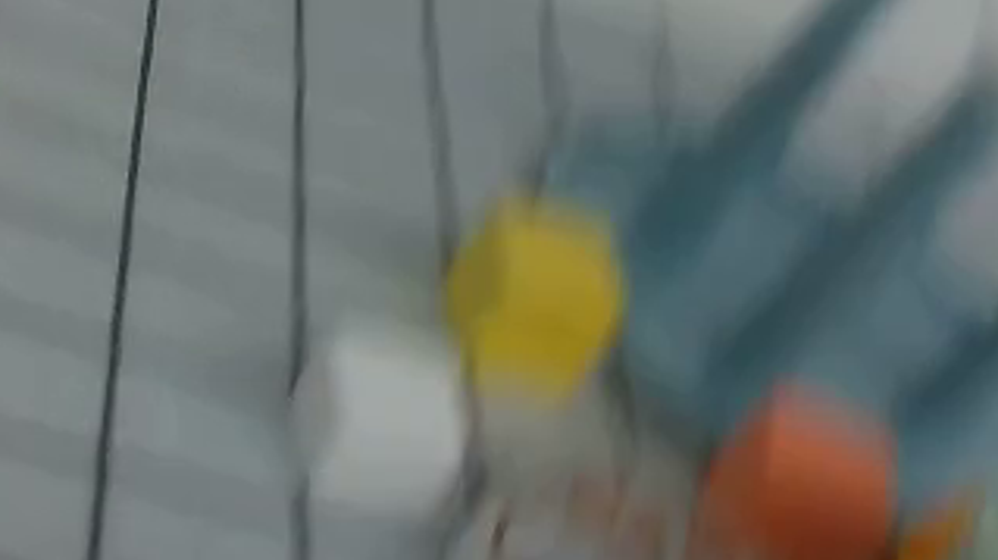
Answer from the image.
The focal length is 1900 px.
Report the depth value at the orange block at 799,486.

About 48.3 cm.

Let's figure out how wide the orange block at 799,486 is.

About 4.7 cm.

